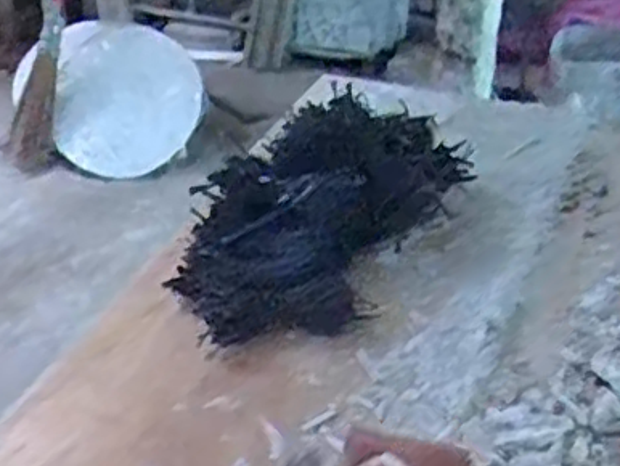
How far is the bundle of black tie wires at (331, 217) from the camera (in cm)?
100.0
